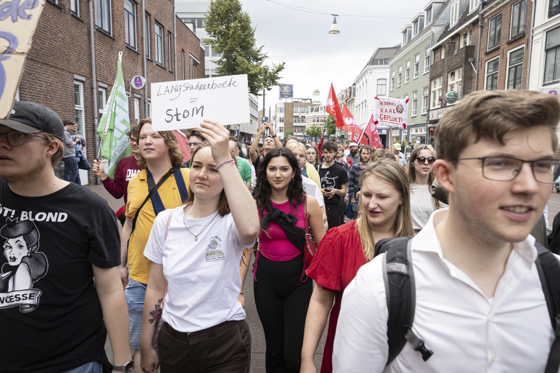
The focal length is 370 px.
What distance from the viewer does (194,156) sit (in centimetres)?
217

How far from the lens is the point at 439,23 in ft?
98.8

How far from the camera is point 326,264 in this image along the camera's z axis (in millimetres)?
2072

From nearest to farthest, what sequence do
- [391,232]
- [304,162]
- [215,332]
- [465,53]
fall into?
1. [215,332]
2. [391,232]
3. [304,162]
4. [465,53]

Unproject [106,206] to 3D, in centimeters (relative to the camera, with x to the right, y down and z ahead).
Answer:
(-86, 10, 182)

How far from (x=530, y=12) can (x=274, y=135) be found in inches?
745

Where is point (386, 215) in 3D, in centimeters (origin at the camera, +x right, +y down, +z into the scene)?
(65, 18, 223)

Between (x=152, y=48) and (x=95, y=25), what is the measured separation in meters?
5.63

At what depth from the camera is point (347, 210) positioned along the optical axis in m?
8.24

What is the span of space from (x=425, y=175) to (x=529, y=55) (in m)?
19.2

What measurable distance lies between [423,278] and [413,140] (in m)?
35.9

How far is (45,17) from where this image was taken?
10.1m

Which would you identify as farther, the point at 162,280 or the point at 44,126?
the point at 162,280

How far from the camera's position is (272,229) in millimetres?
2998

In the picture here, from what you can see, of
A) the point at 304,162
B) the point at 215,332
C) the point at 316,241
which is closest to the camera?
the point at 215,332

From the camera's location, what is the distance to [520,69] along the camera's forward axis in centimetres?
1920

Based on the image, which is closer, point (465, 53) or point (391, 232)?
point (391, 232)

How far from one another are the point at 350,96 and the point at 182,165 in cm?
6063

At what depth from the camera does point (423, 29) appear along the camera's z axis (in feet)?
107

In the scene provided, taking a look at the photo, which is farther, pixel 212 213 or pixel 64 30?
pixel 64 30

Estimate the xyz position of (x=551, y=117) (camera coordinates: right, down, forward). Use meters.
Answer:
(0.76, -0.19, 1.02)

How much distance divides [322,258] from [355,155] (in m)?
8.14

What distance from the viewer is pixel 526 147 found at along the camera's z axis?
3.24 feet
